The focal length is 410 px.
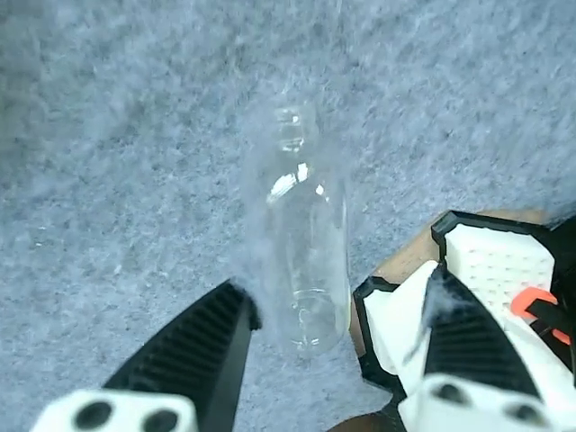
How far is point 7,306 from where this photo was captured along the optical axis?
0.645 feet

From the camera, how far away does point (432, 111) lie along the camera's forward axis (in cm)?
17.0

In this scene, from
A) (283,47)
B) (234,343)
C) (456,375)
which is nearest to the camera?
(456,375)

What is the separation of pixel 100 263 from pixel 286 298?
9.3 cm

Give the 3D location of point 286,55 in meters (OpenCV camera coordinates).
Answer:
(0.000, -0.059, 0.152)

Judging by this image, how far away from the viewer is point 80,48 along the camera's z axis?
14.2 centimetres

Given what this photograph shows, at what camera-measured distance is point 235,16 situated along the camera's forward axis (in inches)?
5.63

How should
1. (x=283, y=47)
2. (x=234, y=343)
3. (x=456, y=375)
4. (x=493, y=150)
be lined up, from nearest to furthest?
(x=456, y=375) < (x=234, y=343) < (x=283, y=47) < (x=493, y=150)

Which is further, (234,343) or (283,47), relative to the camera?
(283,47)

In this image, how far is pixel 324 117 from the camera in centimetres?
16.6

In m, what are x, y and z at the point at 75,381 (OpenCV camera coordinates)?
(-0.120, 0.094, 0.229)

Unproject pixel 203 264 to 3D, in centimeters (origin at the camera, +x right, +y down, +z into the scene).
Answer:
(-4.1, 2.4, 19.7)

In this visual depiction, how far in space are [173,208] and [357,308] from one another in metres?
0.12

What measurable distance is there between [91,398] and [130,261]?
0.404 ft

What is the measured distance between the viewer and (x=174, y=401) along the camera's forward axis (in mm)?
75

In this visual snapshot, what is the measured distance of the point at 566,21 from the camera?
0.16m

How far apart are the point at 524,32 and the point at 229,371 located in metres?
0.16

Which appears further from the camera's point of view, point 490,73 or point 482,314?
point 490,73

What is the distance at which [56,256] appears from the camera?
18.6 cm

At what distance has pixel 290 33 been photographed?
0.15m

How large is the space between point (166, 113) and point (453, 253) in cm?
15.0

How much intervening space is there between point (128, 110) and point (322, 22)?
0.08m
